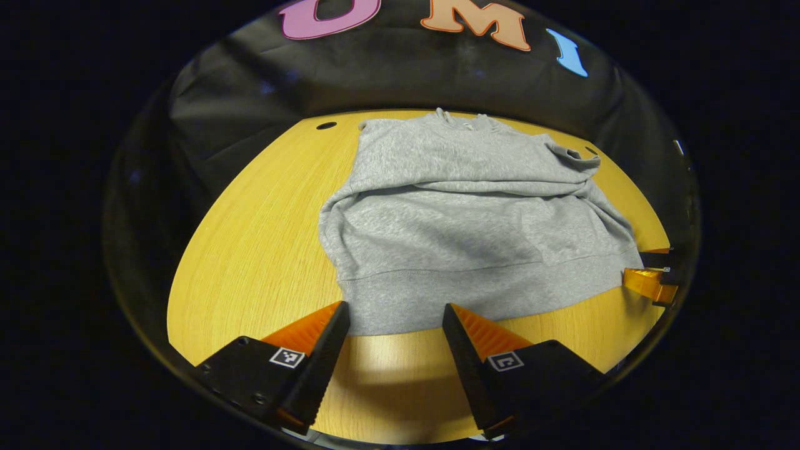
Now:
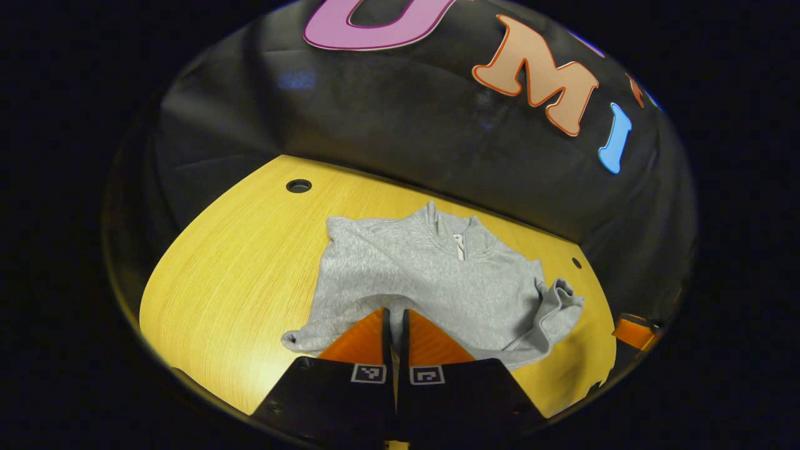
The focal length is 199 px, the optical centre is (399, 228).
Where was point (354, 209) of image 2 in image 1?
hidden
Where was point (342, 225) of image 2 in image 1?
[372, 126]
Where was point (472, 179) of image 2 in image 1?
[464, 93]
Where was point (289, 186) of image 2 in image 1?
[317, 128]
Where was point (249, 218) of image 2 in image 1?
[296, 148]
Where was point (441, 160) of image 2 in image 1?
[432, 84]
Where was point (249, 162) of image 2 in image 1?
[276, 133]
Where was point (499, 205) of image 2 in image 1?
[495, 109]
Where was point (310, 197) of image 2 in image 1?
[340, 127]
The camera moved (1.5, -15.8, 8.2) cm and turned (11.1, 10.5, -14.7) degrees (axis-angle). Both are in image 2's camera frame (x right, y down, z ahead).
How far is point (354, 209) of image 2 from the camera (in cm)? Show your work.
Match in image 1: hidden, so can't triangulate
Depth by eye ≈ 33.8 cm
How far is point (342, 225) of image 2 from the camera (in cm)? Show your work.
Match in image 1: (372, 126)
Lens distortion: too large to triangulate
Depth by eye ≈ 26.4 cm
